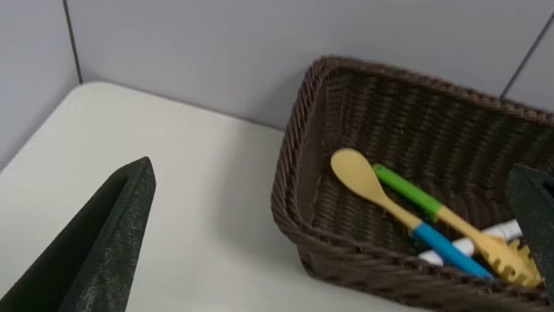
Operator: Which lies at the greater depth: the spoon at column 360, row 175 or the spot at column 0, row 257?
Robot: the spoon at column 360, row 175
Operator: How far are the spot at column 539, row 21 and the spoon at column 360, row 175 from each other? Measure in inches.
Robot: 7.4 inches
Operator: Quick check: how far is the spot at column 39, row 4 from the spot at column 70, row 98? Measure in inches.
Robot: 4.0 inches
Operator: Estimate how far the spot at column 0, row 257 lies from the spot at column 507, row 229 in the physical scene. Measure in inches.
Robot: 16.3 inches
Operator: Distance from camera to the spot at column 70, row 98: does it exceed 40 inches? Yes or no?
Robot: no
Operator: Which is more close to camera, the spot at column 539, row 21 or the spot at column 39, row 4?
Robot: the spot at column 539, row 21
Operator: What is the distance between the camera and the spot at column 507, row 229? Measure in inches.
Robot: 16.0 inches
